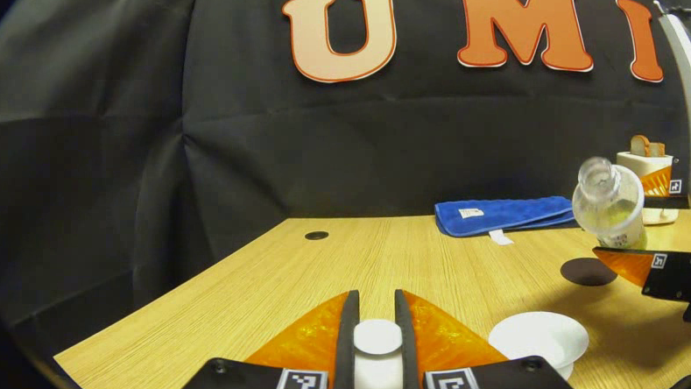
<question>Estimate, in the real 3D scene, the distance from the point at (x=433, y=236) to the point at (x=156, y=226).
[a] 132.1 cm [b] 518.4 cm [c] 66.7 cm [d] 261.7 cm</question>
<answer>c</answer>
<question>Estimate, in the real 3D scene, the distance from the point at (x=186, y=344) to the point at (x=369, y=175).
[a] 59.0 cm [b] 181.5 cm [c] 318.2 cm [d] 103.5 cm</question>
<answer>a</answer>
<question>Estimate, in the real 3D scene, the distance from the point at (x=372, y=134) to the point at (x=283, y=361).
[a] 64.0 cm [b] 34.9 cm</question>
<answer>a</answer>
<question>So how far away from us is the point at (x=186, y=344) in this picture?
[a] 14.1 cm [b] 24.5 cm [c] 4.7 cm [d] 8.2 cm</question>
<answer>b</answer>
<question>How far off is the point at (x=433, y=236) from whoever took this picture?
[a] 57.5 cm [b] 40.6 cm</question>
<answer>a</answer>
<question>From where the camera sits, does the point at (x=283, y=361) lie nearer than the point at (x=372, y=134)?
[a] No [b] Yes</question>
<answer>b</answer>
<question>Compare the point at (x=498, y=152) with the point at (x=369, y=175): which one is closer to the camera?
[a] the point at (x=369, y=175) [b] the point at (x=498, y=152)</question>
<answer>b</answer>
